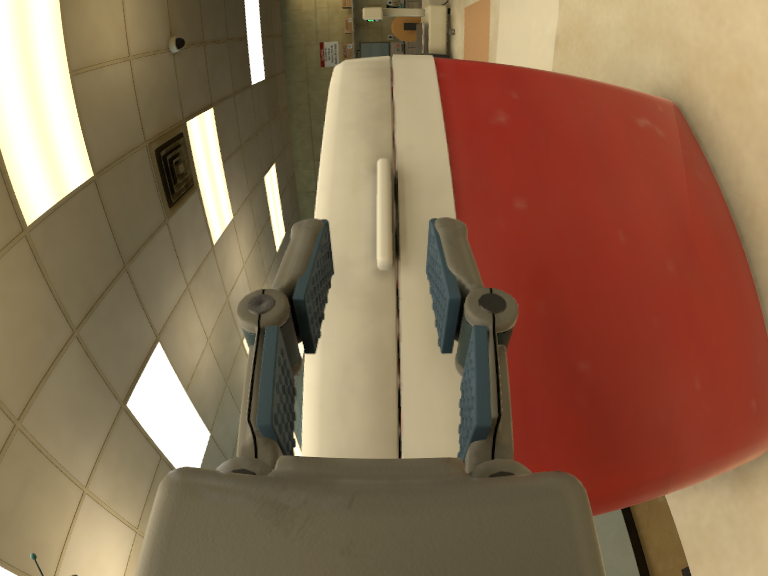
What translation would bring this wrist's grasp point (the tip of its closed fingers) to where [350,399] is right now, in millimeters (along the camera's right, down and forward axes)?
(-15, 62, 52)

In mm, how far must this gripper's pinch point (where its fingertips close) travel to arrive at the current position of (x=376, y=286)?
73

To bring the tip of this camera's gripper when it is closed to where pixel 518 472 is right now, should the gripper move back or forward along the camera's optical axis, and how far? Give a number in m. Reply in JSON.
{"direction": "back", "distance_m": 0.071}

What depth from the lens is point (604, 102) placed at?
27.4 cm

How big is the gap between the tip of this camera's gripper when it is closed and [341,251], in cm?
8.6

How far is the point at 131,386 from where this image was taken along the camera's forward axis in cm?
208.6

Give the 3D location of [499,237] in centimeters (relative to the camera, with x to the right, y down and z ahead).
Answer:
(6.7, -2.9, 22.1)

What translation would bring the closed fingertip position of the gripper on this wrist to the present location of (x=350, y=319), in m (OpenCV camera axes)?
(-0.016, 0.023, 0.067)

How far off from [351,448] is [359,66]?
27.5 centimetres

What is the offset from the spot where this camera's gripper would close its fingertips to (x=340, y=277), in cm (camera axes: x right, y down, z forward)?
(-2.2, 0.1, 7.7)

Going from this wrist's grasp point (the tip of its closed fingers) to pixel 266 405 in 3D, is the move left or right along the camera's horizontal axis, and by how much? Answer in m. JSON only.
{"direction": "left", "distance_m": 0.023}

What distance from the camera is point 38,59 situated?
1.105 metres

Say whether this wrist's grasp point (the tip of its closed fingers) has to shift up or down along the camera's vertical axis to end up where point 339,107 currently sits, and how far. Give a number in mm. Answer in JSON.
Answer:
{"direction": "up", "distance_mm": 124}

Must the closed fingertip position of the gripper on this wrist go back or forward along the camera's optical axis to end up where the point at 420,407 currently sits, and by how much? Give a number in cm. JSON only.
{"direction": "forward", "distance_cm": 4.8}

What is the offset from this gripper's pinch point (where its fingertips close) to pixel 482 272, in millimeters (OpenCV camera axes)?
(56, -2, 76)

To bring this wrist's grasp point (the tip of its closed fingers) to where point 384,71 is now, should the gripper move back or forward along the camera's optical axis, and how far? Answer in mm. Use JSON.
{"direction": "forward", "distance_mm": 141}

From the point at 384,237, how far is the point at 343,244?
2.7cm

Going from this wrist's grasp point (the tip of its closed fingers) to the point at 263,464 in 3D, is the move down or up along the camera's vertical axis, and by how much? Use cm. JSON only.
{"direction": "down", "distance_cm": 4.0}

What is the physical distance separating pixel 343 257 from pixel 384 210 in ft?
0.113

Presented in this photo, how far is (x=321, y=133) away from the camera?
6.274m
